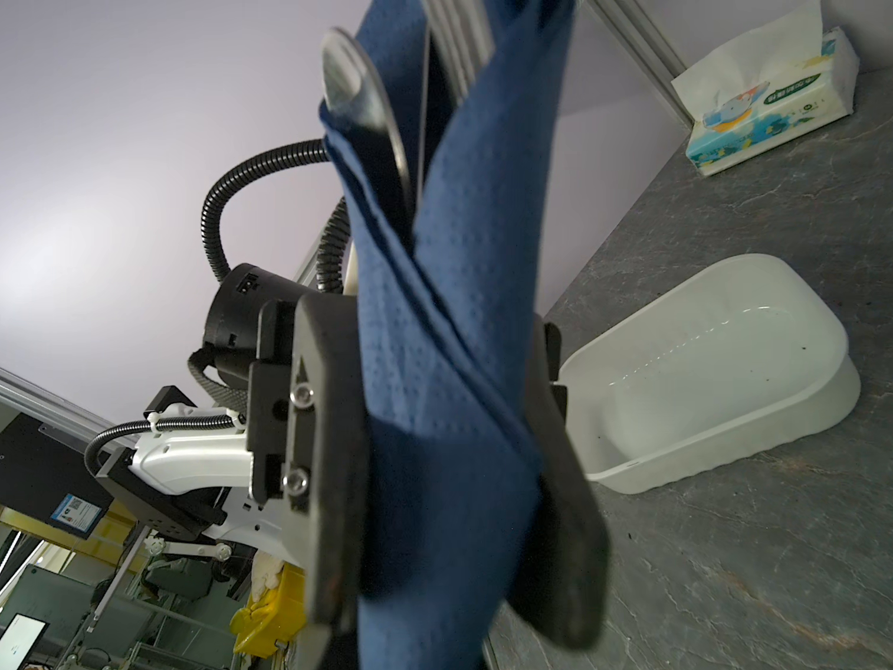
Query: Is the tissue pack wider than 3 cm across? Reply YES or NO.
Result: YES.
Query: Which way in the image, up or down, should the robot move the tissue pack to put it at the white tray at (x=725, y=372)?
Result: Down.
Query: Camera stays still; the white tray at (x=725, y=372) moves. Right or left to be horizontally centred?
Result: Left.
